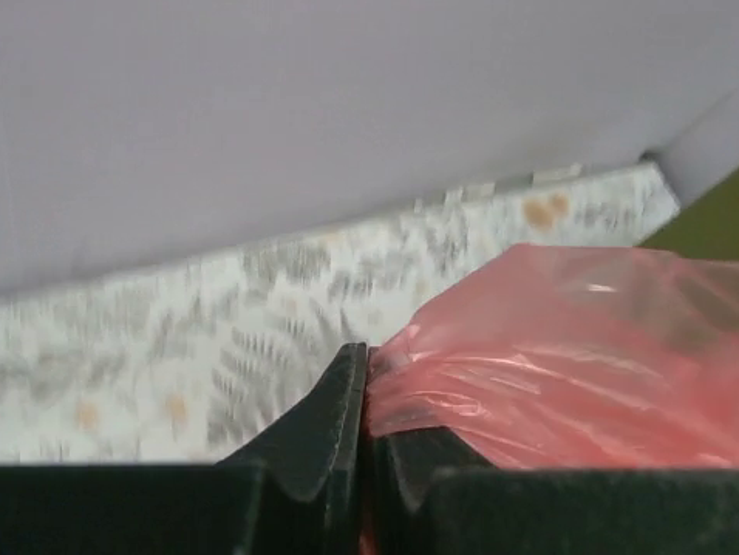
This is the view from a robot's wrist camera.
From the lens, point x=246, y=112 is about 37.7 cm away.
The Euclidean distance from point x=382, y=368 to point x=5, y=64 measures 24.7 cm.
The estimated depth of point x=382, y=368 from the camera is 12.6 cm.
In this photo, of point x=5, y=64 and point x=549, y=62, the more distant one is point x=549, y=62.
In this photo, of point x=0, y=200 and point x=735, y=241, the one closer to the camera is point x=0, y=200.
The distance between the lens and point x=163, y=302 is 46.6 cm.
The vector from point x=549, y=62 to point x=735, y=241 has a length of 20.4 cm.
